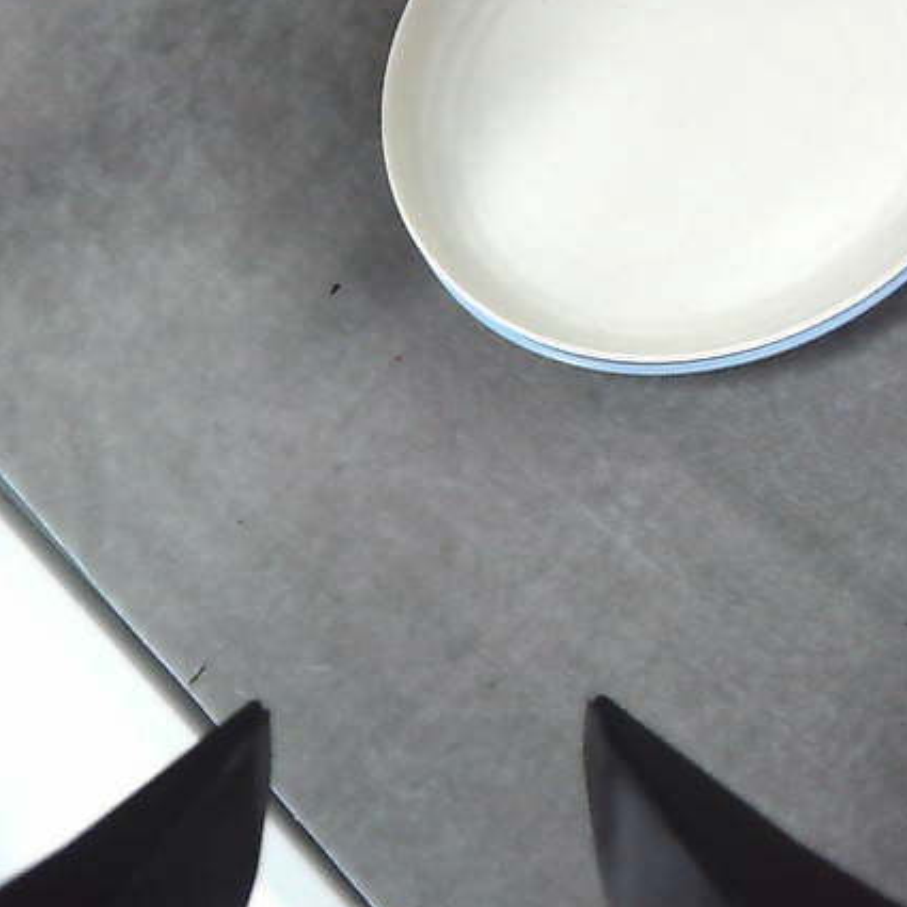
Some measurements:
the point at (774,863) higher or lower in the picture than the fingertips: lower
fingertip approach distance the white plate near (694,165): 0.246 m
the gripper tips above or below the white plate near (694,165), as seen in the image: below
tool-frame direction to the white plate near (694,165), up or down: up
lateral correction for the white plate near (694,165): right
